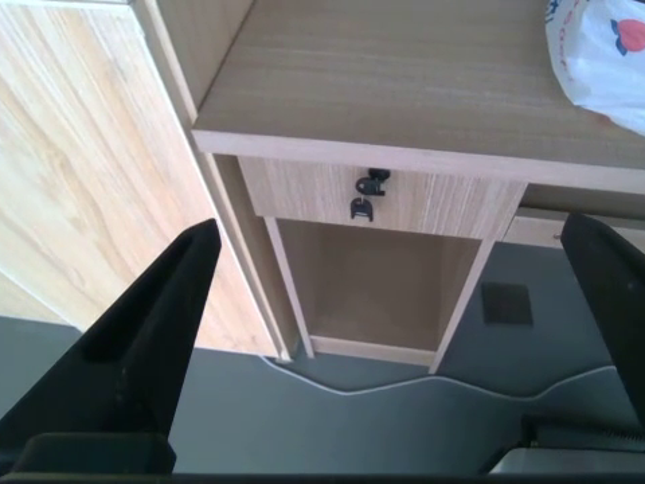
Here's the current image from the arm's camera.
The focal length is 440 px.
Q1. Would you say the drawer at 382,195 is behind the spot at pixel 47,205, depth-wise, from the camera's view? Yes or no?
A1. No.

Q2. how much behind the spot at pixel 53,292 is the spot at pixel 292,369
Measure in centimeters.
A2. 14.6

Q3. Please tell me whether the spot at pixel 556,120 or the spot at pixel 437,293 is farther from the camera.
A3. spot at pixel 437,293

Q4. What is the depth value of the spot at pixel 269,293? Measure in centimeters.
A4. 75.8

Q5. camera to the spot at pixel 39,59 distance pls
Measure in centimeters.
A5. 39.2

Q6. how far is the spot at pixel 39,59 from the drawer at 382,195 in real life
Measure in centimeters.
A6. 32.6

